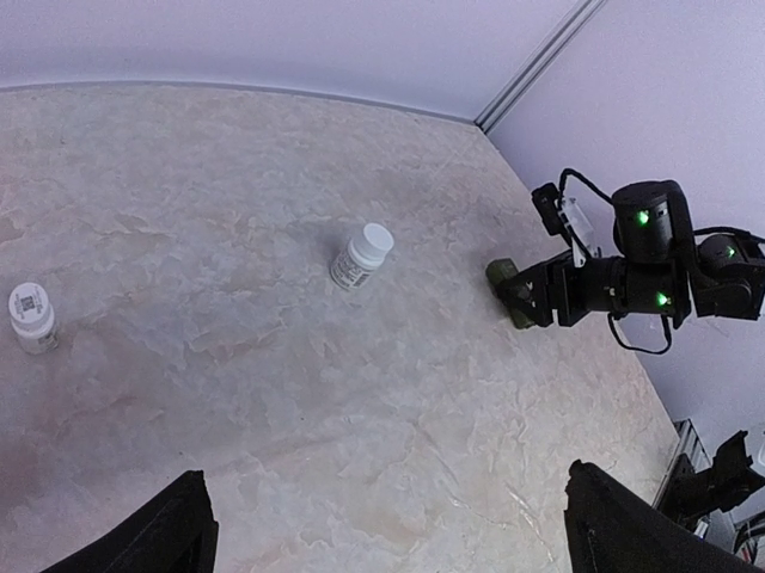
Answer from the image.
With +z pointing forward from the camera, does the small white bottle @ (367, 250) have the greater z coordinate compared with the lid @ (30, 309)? yes
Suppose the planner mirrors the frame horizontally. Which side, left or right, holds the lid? right
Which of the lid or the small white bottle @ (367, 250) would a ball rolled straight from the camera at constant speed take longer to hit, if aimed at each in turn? the small white bottle
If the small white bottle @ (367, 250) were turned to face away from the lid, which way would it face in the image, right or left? right
